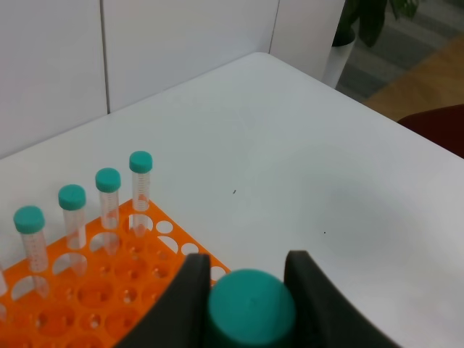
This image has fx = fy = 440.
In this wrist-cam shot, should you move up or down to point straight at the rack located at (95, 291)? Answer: down
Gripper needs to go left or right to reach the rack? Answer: left
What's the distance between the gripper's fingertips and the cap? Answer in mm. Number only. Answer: 21
